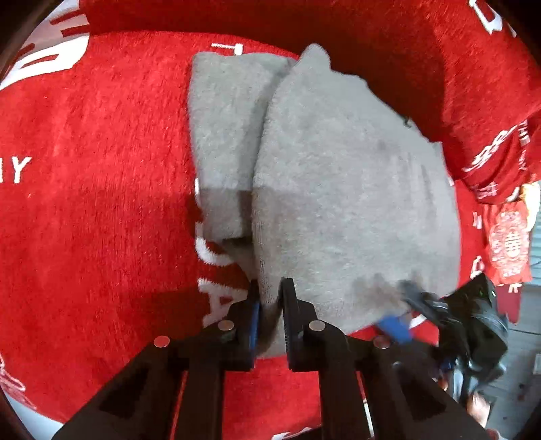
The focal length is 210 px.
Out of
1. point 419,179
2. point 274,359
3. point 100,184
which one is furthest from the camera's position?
point 419,179

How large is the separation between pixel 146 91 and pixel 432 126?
0.437 m

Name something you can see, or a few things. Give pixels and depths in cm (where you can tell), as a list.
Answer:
- fuzzy grey garment (338, 186): 16.4 cm
- ridge (490, 84)
- red blanket (101, 169): 10.8 cm

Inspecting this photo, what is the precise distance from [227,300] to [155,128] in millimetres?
138

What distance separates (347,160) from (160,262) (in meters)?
0.174

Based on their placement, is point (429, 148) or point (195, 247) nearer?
point (195, 247)

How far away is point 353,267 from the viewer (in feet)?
0.535

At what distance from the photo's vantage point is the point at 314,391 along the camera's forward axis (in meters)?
0.166

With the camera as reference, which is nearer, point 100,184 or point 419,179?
point 100,184

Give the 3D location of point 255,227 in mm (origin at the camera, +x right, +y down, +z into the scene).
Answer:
(-10, -2, 128)

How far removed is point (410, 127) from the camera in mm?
268

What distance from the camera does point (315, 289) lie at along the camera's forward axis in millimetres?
146

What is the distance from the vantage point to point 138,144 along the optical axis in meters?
0.119

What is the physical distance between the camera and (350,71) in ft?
0.686

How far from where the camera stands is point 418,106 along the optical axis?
232 millimetres

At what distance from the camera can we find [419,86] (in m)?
0.188

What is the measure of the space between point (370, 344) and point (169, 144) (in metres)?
0.167

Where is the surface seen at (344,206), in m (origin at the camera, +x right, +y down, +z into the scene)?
(0.059, -0.019, 0.163)
